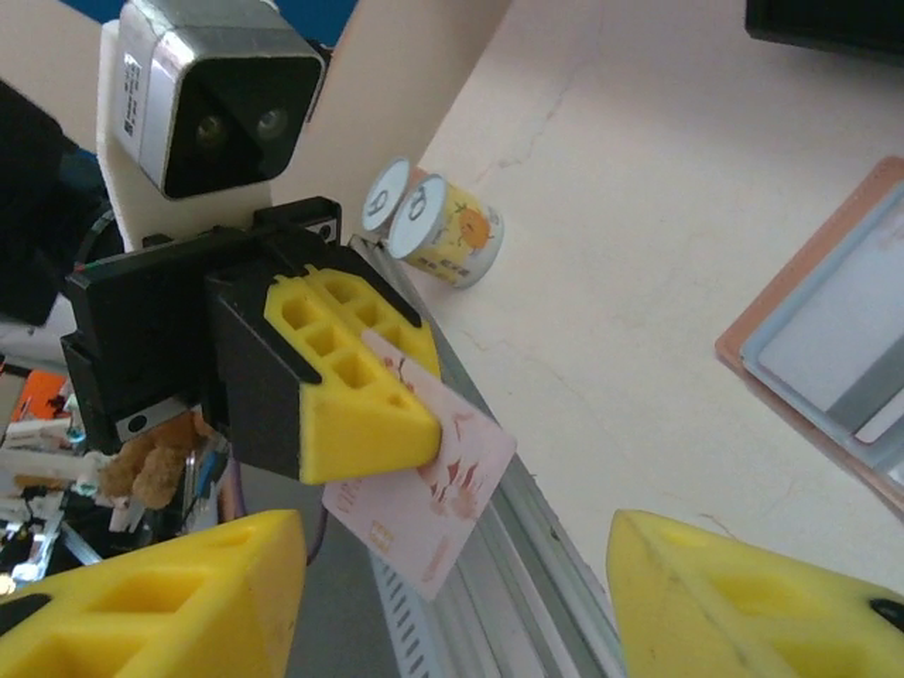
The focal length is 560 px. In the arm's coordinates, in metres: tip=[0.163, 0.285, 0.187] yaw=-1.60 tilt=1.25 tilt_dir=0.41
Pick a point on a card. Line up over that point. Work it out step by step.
Card: pixel (415, 516)
Spot straight below the gripper: (861, 618)
Gap right in the picture: about -0.062 m
Gap up in the picture: about 0.022 m
Picture right, in the arm's axes = (cos(yaw), sin(yaw)) = (cos(-1.60), sin(-1.60)) = (-0.029, -1.000)
Picture up, in the arm's axes = (-sin(yaw), cos(yaw)) = (1.000, -0.029)
Move = gap right * picture right + gap up * picture up = -0.062 * (-0.029, -1.000) + 0.022 * (1.000, -0.029) = (0.024, 0.061) m
Goal = tip + move = (0.163, 0.285) + (0.024, 0.061) = (0.187, 0.346) m
Distance to move = sqrt(0.024^2 + 0.061^2) = 0.066 m
Lined up already (within 0.02 m)? 0.066 >= 0.02, so no
